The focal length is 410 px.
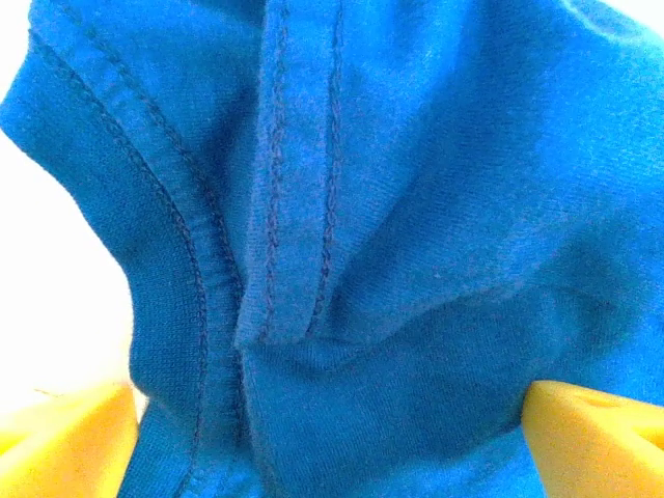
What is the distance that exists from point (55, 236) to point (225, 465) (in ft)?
0.204

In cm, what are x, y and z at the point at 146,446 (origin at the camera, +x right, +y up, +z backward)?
(-4.1, -4.5, -9.3)

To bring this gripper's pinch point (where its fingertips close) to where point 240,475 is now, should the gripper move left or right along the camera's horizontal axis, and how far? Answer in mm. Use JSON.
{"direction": "left", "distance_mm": 21}

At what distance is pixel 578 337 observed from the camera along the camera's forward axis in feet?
0.308

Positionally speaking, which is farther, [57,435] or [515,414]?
[515,414]

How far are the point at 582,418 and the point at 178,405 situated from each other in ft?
0.257

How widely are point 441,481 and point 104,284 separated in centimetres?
8.9

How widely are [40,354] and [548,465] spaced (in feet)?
0.364

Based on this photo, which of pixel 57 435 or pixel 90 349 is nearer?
pixel 57 435

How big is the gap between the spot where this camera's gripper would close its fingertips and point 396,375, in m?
0.017

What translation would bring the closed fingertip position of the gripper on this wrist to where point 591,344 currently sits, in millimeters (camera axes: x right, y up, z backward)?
(61, 13, -1)

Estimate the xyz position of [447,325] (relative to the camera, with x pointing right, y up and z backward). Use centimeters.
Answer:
(2.7, -1.7, -9.1)

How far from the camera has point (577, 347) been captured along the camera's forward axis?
0.310 feet

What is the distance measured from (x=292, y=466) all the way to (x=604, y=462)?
5.7 cm

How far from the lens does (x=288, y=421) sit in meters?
0.083

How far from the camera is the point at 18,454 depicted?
0.204ft

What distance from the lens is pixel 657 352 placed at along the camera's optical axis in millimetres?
95

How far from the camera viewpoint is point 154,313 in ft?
0.266

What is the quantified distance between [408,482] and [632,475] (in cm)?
4.5

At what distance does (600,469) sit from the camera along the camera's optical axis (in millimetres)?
69

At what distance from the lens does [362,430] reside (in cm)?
8.6

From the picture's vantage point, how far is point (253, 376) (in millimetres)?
82

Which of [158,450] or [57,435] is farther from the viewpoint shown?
[158,450]

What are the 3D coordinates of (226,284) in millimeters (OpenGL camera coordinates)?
(-20, -7, -81)
